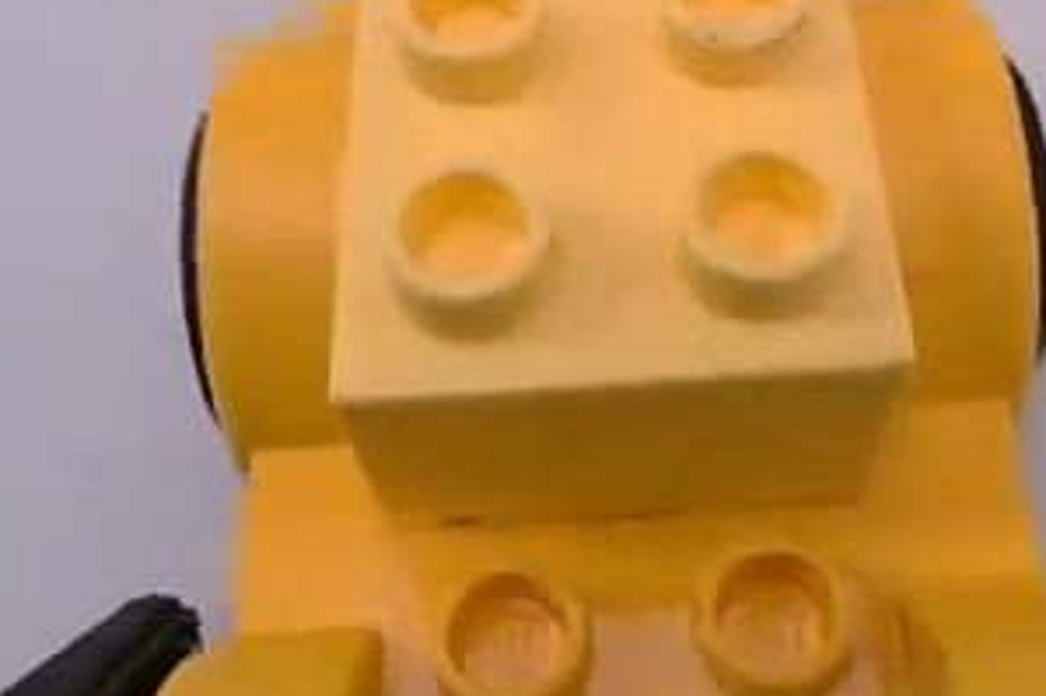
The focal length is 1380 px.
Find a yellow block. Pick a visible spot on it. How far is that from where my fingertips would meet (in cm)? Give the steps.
Where the fingertips would meet: at (675, 669), depth: about 9.5 cm
Yellow block: at (617, 274), depth: about 7.6 cm
Ahead = object depth - fingertip depth = 7.6 - 9.5 = -1.9 cm
Right of the fingertips: about -0.3 cm
Down from the fingertips: about -2.9 cm
Distance = sqrt(ahead^2 + right^2 + down^2) = sqrt((-1.9)^2 + (-0.3)^2 + (-2.9)^2) = 3.5 cm
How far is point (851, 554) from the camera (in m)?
0.084
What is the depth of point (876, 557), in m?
0.084
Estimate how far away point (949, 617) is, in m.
0.078
